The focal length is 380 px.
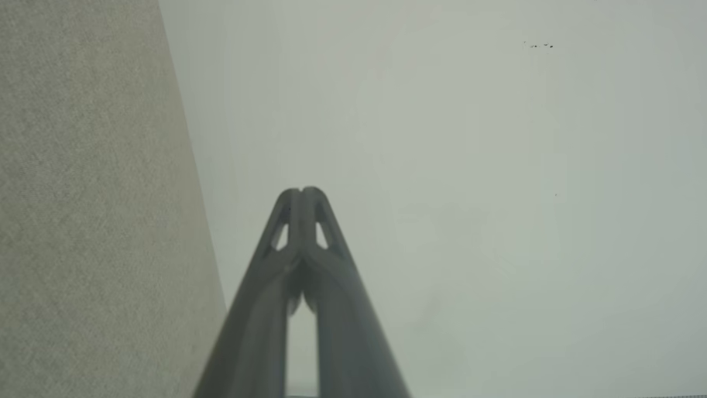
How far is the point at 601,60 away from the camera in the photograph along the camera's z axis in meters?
0.629

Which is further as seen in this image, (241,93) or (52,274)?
(241,93)

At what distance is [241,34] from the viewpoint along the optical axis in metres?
0.550

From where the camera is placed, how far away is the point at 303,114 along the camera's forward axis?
645mm

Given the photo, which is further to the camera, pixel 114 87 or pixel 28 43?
pixel 114 87

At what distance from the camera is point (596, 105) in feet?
2.228

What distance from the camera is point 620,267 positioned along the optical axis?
936 mm

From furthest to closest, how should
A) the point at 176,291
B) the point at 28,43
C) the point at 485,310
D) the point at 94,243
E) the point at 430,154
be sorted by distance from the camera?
the point at 485,310
the point at 430,154
the point at 176,291
the point at 94,243
the point at 28,43

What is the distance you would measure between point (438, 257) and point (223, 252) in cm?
48.7

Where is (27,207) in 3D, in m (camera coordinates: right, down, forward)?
(-0.157, 0.005, 0.166)

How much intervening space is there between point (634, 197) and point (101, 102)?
934mm

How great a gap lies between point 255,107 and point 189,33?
15.4cm

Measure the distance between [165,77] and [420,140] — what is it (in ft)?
1.544

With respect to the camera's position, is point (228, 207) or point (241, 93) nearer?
point (241, 93)

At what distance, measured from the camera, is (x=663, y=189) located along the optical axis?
79.4cm

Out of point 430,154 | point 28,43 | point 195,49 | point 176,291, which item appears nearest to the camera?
point 28,43

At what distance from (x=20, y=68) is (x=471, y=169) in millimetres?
703

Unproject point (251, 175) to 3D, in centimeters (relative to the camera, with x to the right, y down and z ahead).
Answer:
(-19.9, -4.5, 71.8)

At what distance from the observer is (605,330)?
1017 mm

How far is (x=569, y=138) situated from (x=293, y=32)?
0.527 metres

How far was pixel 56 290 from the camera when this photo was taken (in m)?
0.189

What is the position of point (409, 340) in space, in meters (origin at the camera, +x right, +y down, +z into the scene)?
(0.149, 0.390, 1.095)

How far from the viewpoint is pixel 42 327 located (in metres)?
0.180
